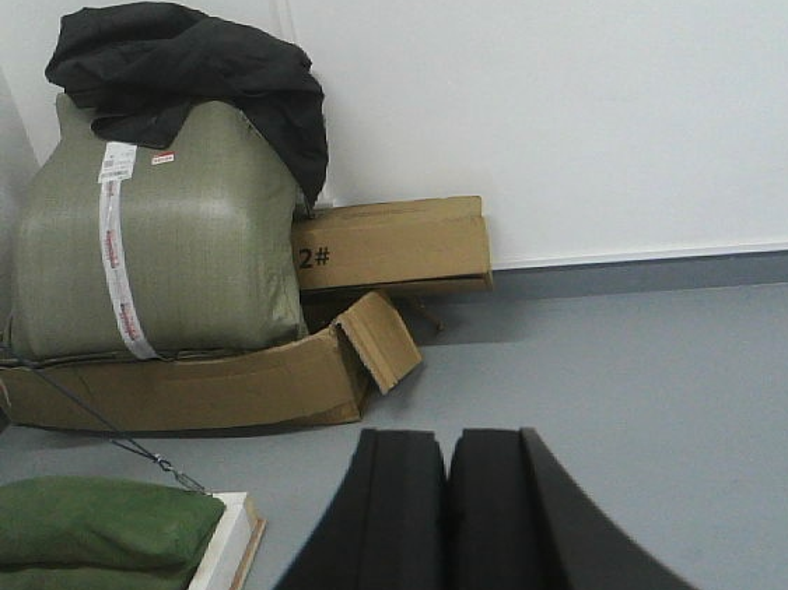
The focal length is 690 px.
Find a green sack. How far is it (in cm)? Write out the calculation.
Pixel: (60, 520)
Opposite edges: (111, 480), (111, 566)
Span in pixels = 566 - 480 = 86 px
Real span ≈ 15.4 cm
Depth = focal length × real span / span in pixels = 690 × 15.4 / 86 = 123.6 cm
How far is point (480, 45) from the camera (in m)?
1.75
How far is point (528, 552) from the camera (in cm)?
9.8
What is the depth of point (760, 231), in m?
1.93
